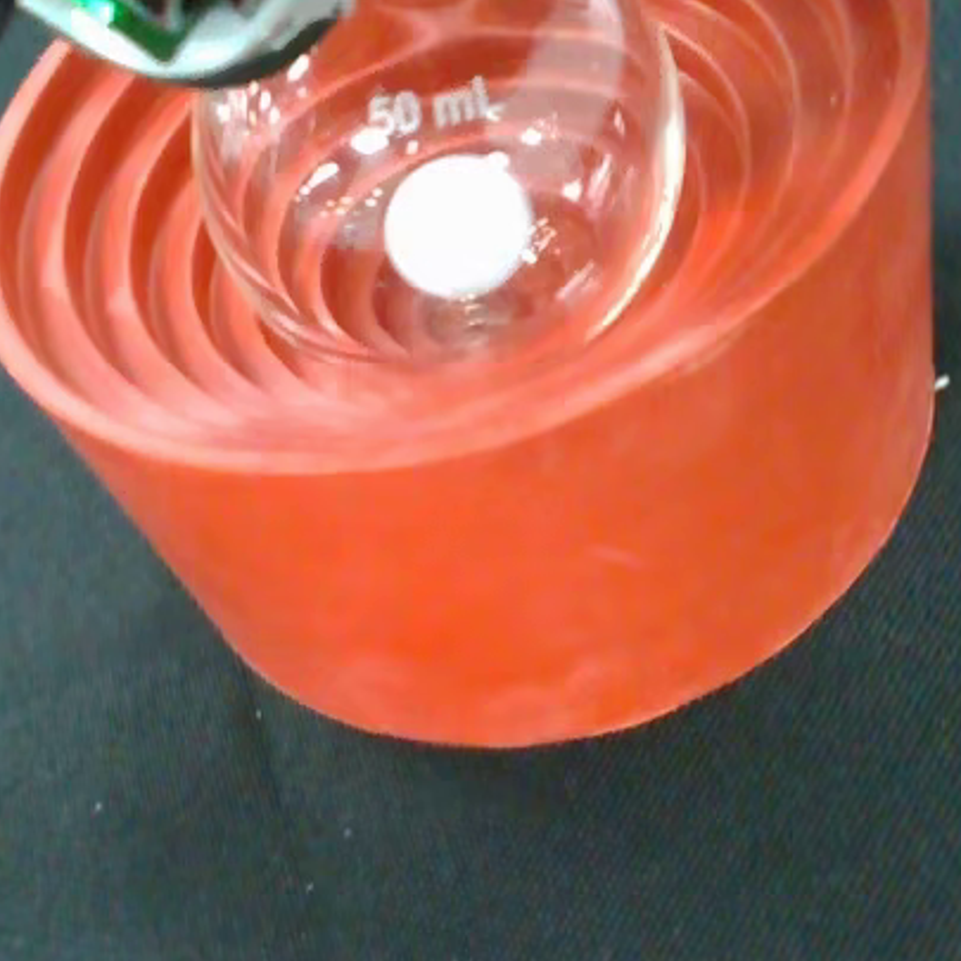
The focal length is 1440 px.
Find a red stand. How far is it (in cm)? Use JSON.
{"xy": [485, 504], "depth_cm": 11.8}
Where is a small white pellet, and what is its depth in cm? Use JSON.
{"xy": [459, 224], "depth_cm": 13.1}
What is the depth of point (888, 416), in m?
0.140
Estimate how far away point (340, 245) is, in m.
0.137
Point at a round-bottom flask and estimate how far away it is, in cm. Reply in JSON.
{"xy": [449, 134], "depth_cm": 13.4}
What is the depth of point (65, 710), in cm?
17.2
